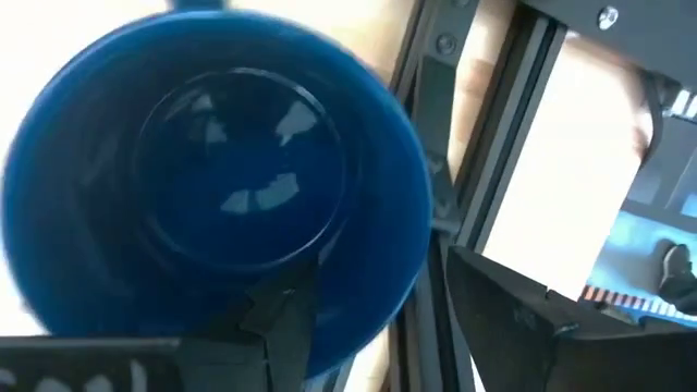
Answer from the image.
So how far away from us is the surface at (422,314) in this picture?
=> 119 millimetres.
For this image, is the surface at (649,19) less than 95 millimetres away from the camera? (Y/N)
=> N.
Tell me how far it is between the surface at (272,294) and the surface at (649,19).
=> 231 millimetres.
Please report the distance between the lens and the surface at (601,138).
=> 224 millimetres.
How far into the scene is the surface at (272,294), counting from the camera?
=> 73 millimetres.
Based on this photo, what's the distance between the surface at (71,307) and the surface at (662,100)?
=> 304 millimetres.
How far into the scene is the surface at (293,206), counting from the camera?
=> 159 millimetres.
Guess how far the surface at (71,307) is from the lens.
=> 90 millimetres.
